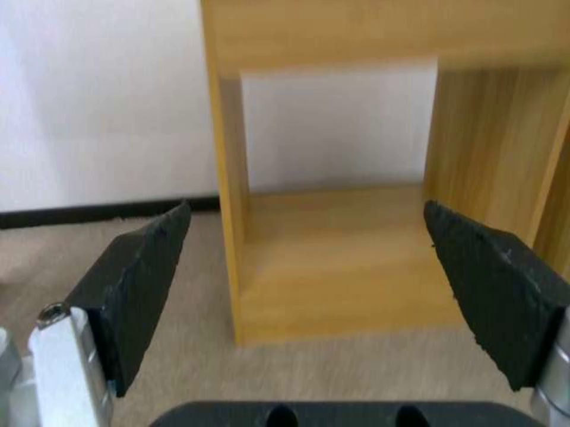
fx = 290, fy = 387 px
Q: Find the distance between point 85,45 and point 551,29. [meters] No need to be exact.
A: 1.01 m.
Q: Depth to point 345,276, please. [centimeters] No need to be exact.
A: 54 cm.
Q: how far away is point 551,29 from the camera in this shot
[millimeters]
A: 411 mm.
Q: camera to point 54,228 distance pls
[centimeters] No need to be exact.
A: 94 cm.
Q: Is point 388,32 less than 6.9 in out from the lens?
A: No.
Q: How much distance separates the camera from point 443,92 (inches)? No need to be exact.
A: 29 in.
